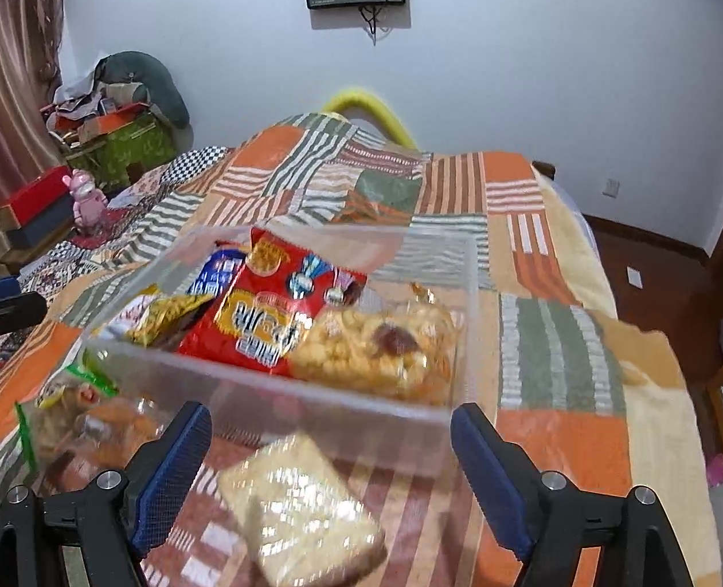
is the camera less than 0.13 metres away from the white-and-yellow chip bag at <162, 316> no
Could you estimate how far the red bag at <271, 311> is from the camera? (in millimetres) 209 millimetres.
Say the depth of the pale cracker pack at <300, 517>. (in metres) Looks like 0.13 metres.
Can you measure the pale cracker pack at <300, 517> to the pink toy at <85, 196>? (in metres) About 1.16 metres.
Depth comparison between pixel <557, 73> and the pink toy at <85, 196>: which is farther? Probably pixel <557, 73>.
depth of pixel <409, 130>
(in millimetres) About 1451 millimetres.
